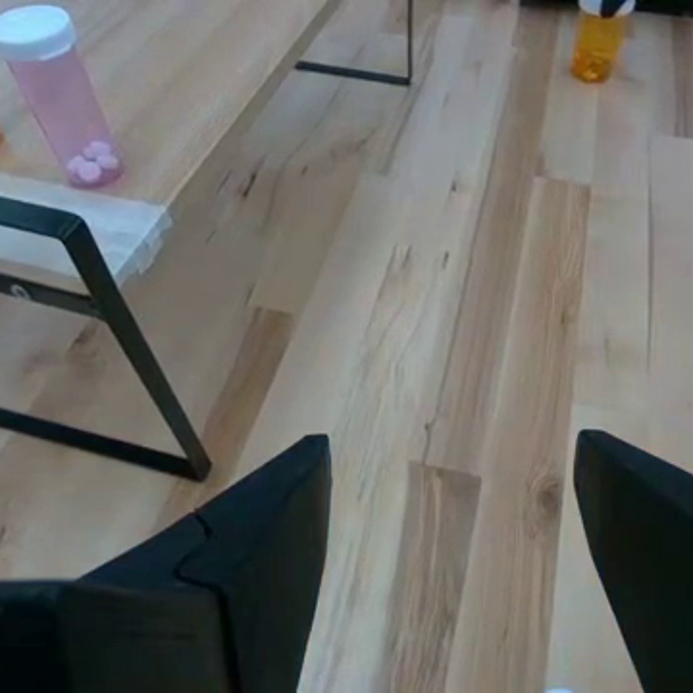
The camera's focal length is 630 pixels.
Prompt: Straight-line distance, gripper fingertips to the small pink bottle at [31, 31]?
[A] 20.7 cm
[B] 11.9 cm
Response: A

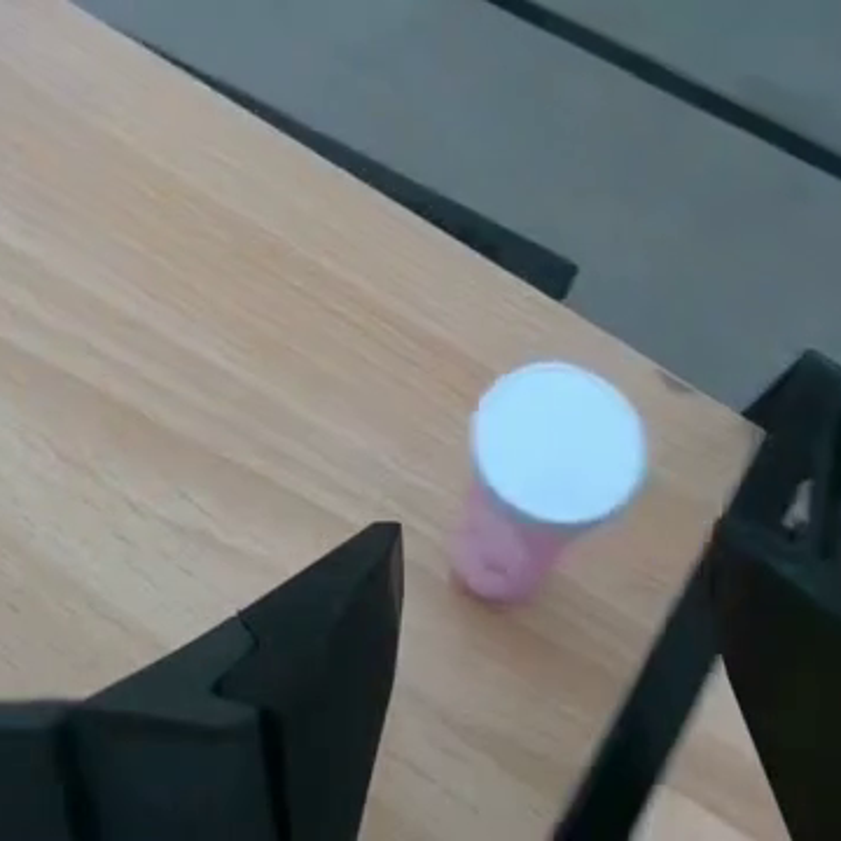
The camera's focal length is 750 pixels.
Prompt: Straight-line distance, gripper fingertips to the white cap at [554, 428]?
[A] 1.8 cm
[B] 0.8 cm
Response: A

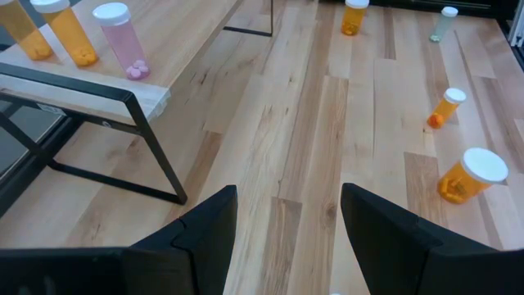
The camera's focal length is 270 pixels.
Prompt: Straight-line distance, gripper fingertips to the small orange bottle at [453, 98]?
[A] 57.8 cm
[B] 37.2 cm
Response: B

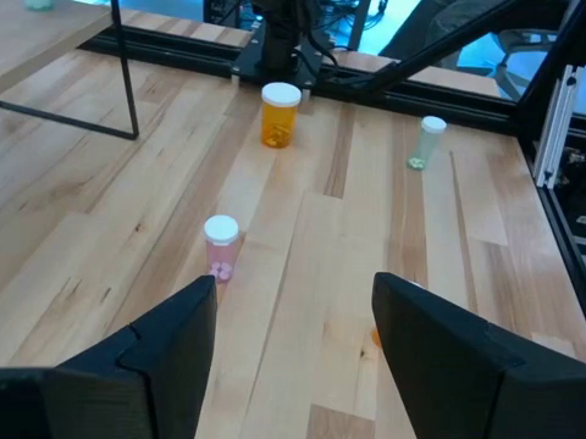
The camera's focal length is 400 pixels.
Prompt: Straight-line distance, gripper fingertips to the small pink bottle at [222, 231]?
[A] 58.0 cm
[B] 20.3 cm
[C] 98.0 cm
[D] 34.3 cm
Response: B

